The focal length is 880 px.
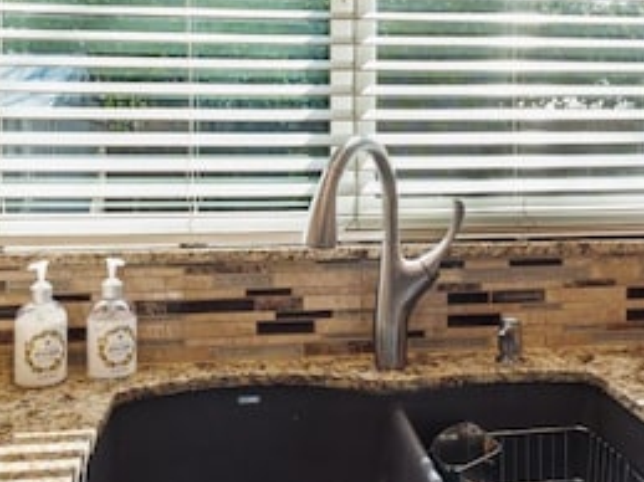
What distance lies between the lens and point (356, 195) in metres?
1.48

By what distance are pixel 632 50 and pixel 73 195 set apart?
0.98 metres

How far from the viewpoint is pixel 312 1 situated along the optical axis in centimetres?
145

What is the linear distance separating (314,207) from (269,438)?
1.24 feet

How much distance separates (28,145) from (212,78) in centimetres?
30

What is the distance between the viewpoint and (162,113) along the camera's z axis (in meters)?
1.41

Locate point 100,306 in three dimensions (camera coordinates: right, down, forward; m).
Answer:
(-0.32, 0.09, 1.34)

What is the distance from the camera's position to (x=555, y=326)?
1.50 meters

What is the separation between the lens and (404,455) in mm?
1260

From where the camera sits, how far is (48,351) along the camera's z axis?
131 centimetres

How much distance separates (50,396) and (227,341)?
0.28m

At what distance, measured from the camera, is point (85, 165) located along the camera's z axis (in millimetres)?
1405

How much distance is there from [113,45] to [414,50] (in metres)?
0.50

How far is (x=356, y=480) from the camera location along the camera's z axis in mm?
1357

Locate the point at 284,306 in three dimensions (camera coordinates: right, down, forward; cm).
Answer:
(-6, 10, 145)

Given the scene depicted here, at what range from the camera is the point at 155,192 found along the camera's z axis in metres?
1.43

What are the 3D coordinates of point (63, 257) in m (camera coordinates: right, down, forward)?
(-0.39, 0.02, 1.38)

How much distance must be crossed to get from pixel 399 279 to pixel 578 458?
37cm
